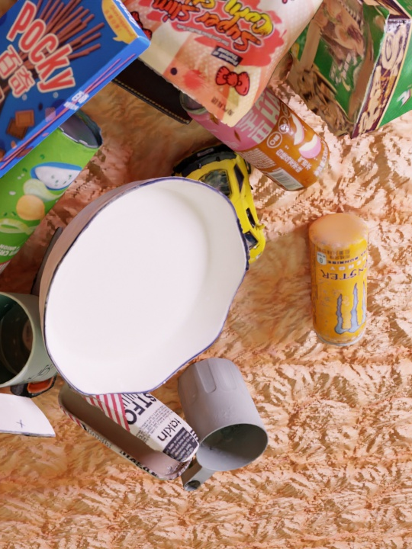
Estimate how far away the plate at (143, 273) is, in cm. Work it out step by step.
Edge pixels: (143, 181), (143, 393)
True span ≈ 18.4 cm
Span in pixels = 393 - 181 = 212 px
Focal length ≈ 700 px
Distance from the camera = focal length * true span / span in pixels = 700 * 18.4 / 212 = 60.8 cm
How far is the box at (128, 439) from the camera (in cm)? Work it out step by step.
Edge pixels: (61, 387), (186, 469)
True span ≈ 16.2 cm
Span in pixels = sqrt((186 - 61)^2 + (469 - 387)^2) = 149 px
Distance from the camera = focal length * true span / span in pixels = 700 * 16.2 / 149 = 76.1 cm
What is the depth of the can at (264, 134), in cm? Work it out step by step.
Edge pixels: (181, 93), (303, 189)
True span ≈ 13.3 cm
Span in pixels = sqrt((303 - 181)^2 + (189 - 93)^2) = 155 px
Distance from the camera = focal length * true span / span in pixels = 700 * 13.3 / 155 = 60.1 cm
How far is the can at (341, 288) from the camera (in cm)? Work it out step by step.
Edge pixels: (337, 213), (337, 346)
True span ≈ 14.0 cm
Span in pixels = 346 - 213 = 133 px
Distance from the camera = focal length * true span / span in pixels = 700 * 14.0 / 133 = 73.7 cm
